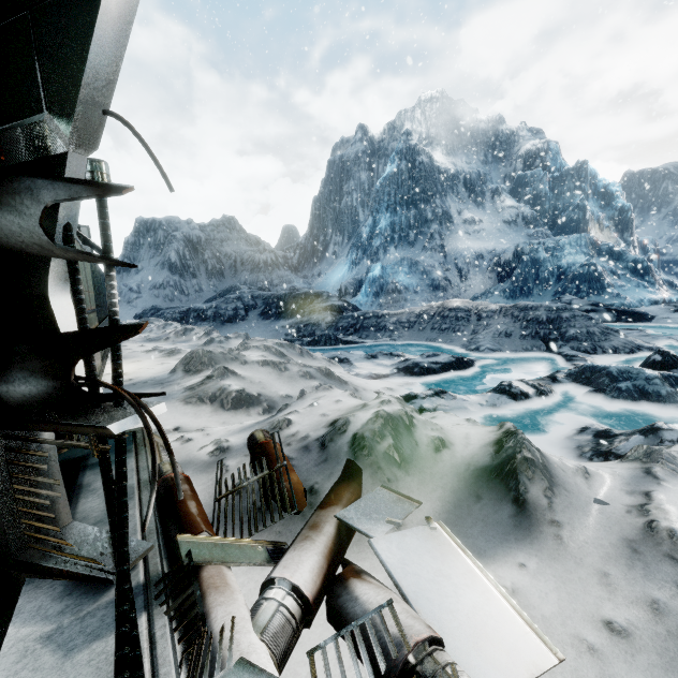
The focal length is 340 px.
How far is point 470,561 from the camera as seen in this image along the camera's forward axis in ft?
6.14

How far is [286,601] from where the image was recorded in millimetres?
1597

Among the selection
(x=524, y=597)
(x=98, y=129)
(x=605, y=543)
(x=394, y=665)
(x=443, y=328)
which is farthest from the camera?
(x=443, y=328)

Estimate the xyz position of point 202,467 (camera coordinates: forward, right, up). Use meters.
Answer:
(3.25, -1.30, -1.21)

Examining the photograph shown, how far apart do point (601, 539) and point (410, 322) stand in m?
14.4

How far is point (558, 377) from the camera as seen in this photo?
26.4 feet

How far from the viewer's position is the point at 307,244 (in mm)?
50977

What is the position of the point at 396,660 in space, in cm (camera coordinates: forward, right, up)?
(131, 22, -123)

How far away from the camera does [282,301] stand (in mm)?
21834

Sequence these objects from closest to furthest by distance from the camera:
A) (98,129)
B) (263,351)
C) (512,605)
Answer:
(98,129)
(512,605)
(263,351)

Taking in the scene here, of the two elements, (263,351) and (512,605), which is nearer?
(512,605)

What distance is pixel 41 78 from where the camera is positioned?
4.65 ft

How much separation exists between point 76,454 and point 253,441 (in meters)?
1.67

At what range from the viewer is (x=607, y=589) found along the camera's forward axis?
1916 millimetres

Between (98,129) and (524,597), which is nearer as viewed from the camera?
(98,129)

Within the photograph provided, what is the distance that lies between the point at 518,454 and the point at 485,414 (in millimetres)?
4001

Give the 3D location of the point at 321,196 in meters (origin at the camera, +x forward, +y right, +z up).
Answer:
(50.56, -2.61, 20.92)

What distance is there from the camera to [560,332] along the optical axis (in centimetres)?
1163

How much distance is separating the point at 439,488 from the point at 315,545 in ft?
4.39

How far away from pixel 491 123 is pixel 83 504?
59019mm

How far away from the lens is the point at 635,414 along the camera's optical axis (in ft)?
21.0

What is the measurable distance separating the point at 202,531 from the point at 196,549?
26 cm

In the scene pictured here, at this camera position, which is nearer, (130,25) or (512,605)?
(130,25)
